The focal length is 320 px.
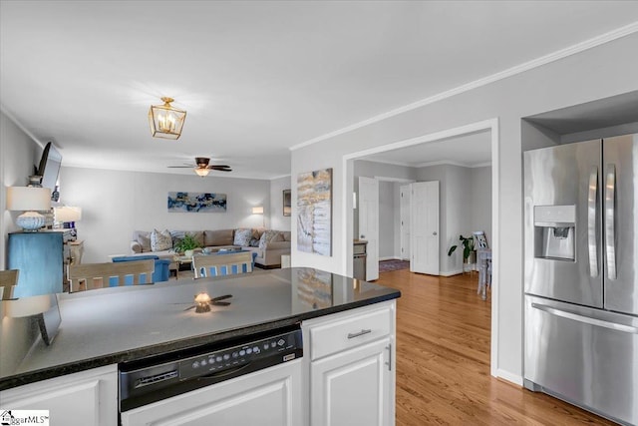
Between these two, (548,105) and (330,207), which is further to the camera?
(330,207)

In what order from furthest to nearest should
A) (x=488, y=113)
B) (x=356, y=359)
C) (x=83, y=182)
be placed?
(x=83, y=182) → (x=488, y=113) → (x=356, y=359)

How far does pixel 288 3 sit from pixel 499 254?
235cm

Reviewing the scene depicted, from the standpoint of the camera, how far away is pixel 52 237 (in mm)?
3990

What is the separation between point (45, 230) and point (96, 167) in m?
3.78

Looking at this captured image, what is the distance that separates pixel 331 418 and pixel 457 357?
6.68 ft

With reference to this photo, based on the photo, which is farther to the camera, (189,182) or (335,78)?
(189,182)

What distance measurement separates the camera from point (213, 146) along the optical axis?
541 cm

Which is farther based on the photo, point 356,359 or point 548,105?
point 548,105

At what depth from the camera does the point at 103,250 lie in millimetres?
7461

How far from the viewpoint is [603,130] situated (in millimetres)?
2781

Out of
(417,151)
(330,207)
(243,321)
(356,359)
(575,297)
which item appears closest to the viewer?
(243,321)

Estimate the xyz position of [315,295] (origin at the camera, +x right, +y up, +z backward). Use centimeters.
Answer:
(-2, -39, -154)

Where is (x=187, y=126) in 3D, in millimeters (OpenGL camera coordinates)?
(-1703, 1127, -4207)

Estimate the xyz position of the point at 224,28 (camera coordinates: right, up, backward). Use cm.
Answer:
(-58, 113, -198)

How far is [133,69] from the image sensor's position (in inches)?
98.7

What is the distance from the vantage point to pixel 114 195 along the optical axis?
7.66m

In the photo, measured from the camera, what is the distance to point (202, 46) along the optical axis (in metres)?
2.18

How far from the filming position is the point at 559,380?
7.25ft

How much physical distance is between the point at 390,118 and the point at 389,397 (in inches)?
113

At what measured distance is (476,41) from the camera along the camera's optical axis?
2129 millimetres

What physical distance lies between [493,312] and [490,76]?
1.92 meters

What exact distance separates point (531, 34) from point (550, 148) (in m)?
0.77
